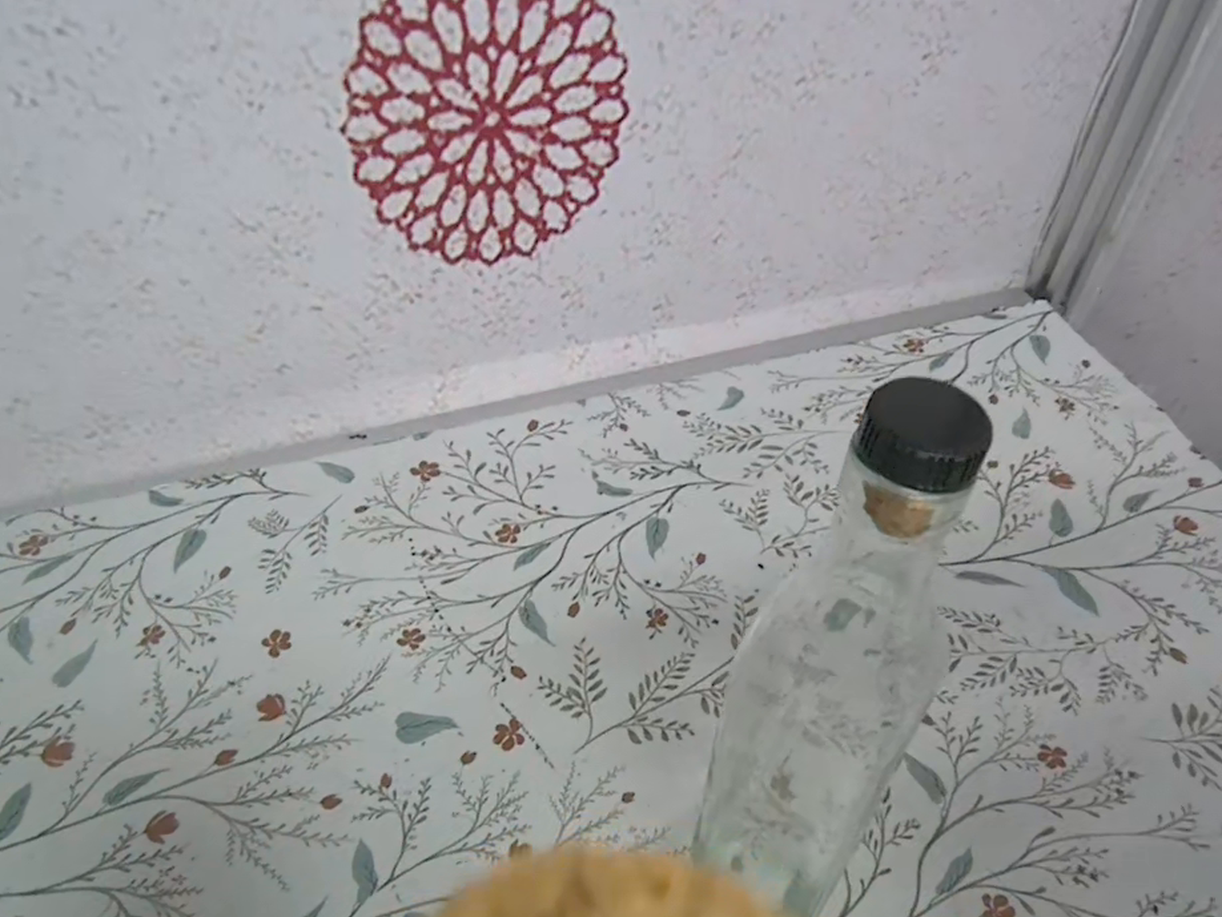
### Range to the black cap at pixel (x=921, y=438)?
In camera coordinates, the black cap at pixel (x=921, y=438) has a depth of 21cm.

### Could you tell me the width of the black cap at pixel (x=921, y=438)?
To grasp the black cap at pixel (x=921, y=438), the gripper must open about 3cm.

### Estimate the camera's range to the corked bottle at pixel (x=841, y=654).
The camera is separated from the corked bottle at pixel (x=841, y=654) by 26cm.

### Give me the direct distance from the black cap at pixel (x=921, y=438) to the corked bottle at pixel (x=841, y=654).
The real-world distance between the black cap at pixel (x=921, y=438) and the corked bottle at pixel (x=841, y=654) is approximately 7cm.

